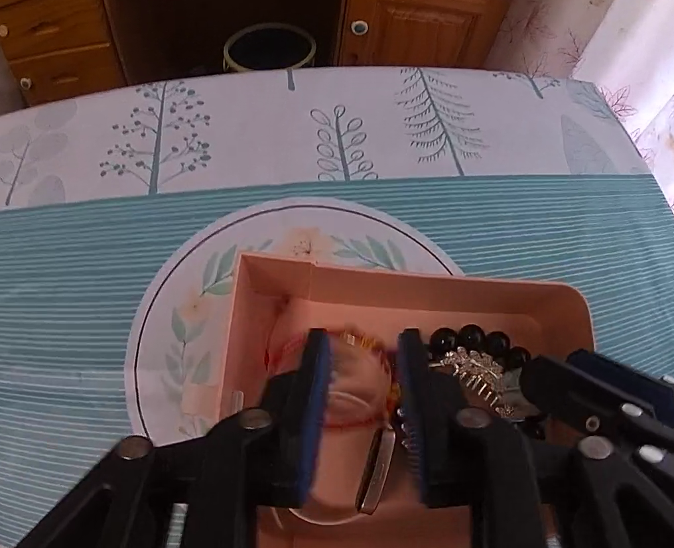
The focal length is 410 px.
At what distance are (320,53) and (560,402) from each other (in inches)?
40.57

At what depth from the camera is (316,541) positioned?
15.6 cm

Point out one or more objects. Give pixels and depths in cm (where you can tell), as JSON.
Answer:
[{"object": "black bead bracelet", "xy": [486, 340]}, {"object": "teal striped cloth", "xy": [45, 290], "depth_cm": 21.1}, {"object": "silver rhinestone comb", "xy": [473, 370], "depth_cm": 19.9}, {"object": "pink tray", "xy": [410, 285], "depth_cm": 19.5}, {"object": "dark bin", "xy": [270, 46], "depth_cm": 94.9}, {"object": "red string bracelet", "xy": [287, 347]}]

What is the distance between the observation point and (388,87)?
302 millimetres

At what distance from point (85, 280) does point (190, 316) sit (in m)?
0.075

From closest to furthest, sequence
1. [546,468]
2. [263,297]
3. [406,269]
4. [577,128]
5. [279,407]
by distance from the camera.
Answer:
[546,468]
[279,407]
[263,297]
[406,269]
[577,128]

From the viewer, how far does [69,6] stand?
574 millimetres

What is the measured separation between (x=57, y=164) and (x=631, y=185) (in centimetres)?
47.6

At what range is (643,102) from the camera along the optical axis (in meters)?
0.448

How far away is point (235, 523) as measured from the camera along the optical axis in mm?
56

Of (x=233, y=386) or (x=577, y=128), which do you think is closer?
(x=233, y=386)

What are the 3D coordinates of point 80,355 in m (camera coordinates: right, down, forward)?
(-0.148, 0.050, 0.200)

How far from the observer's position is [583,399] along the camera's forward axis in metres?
0.118

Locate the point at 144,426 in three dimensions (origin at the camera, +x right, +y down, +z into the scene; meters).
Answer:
(-0.103, 0.083, 0.190)

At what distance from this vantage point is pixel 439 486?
0.069 meters

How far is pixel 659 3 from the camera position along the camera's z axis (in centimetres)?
31.6

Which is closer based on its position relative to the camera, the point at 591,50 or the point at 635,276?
the point at 635,276

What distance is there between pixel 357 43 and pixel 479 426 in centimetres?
85.1
